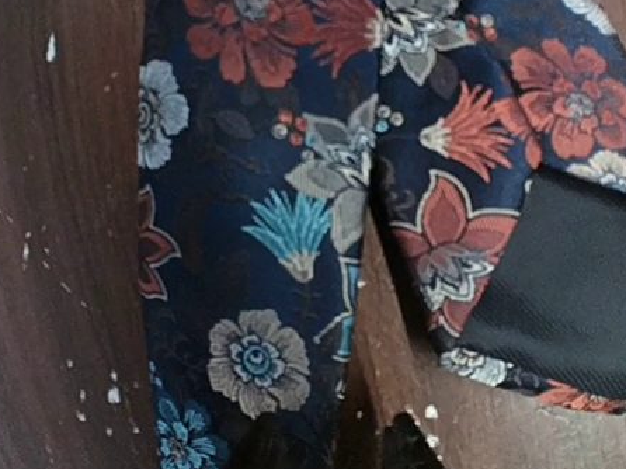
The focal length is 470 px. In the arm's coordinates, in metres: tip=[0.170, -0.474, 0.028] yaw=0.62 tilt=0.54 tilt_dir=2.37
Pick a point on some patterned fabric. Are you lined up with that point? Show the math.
Patterned fabric: pixel (371, 24)
Where the gripper would land: (335, 432)
Gap right in the picture ≈ 0.008 m
Gap up in the picture ≈ 0.087 m
Picture right, in the arm's axes = (cos(yaw), sin(yaw)) = (cos(0.62), sin(0.62)) = (0.814, 0.581)
Picture up, in the arm's axes = (-sin(yaw), cos(yaw)) = (-0.581, 0.814)
Move = gap right · picture right + gap up · picture up = 0.008 · (0.814, 0.581) + 0.087 · (-0.581, 0.814) = (-0.044, 0.075) m
New position = tip + move = (0.170, -0.474) + (-0.044, 0.075) = (0.126, -0.399) m
Distance to move = √((-0.044)² + 0.075²) = 0.087 m
Lined up (within 0.02 m)? 0.087 ≥ 0.02, so no
